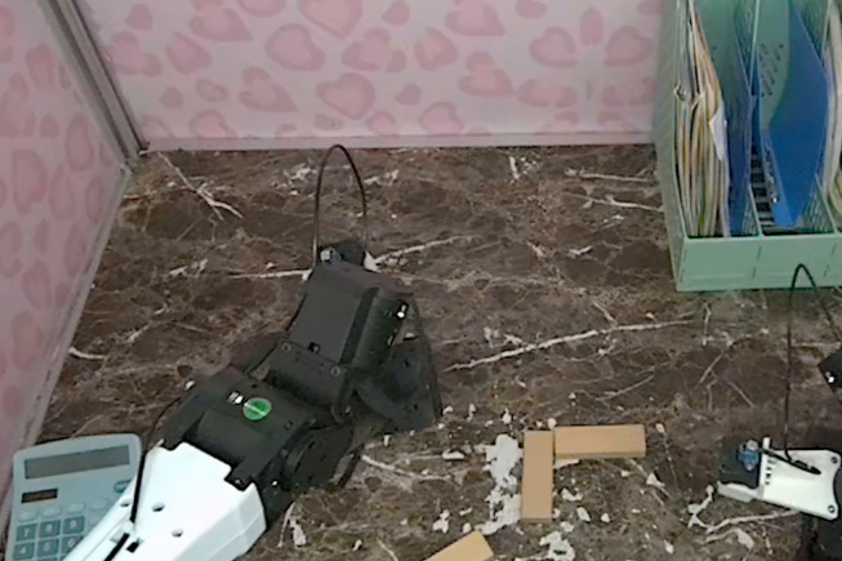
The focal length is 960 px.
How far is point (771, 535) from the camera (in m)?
0.907
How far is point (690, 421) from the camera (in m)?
0.988
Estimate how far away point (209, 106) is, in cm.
123.2
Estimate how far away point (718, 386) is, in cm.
101.1
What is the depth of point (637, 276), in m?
1.098
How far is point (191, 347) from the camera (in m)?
1.049
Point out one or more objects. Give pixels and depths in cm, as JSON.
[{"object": "green file organizer", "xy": [819, 118], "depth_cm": 100.2}, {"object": "blue folder in organizer", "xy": [801, 183], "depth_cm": 115.2}]
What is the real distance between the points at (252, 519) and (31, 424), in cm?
65.1
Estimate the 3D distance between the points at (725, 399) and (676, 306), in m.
0.124
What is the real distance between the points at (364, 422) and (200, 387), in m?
0.111
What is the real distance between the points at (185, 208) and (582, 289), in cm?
49.5
